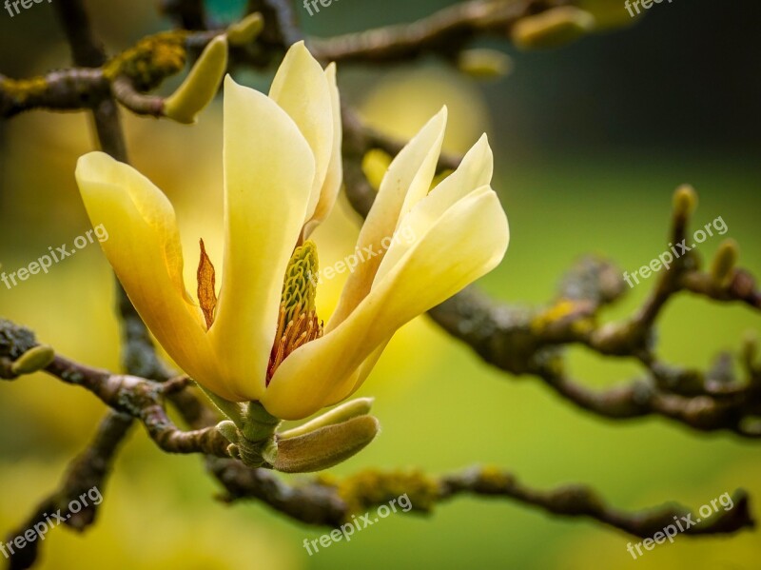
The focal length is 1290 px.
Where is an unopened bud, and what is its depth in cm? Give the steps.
Pixel: (324, 445)
Edges: (272, 465), (380, 425)
Size in pixels = √((380 - 272)² + (465 - 425)²) = 115 px
Real size ≈ 2.5 cm
Depth = focal length × real size / size in pixels = 1290 × 2.5 / 115 = 28.0 cm
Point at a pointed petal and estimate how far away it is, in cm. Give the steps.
Pixel: (258, 231)
Edges: (243, 397), (266, 97)
Size in pixels = √((266 - 243)² + (397 - 97)²) = 301 px
Real size ≈ 6.0 cm
Depth = focal length × real size / size in pixels = 1290 × 6.0 / 301 = 25.7 cm
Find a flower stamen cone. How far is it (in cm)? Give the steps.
Pixel: (297, 306)
Edges: (268, 384), (310, 240)
Size in pixels = √((310 - 268)² + (384 - 240)²) = 150 px
Real size ≈ 3.3 cm
Depth = focal length × real size / size in pixels = 1290 × 3.3 / 150 = 28.4 cm
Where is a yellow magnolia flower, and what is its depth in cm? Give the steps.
Pixel: (282, 252)
Edges: (122, 279), (502, 210)
Size in pixels = √((502 - 122)² + (279 - 210)²) = 386 px
Real size ≈ 7.9 cm
Depth = focal length × real size / size in pixels = 1290 × 7.9 / 386 = 26.4 cm
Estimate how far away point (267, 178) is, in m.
0.25
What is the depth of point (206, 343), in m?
0.27
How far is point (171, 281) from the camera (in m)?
0.27
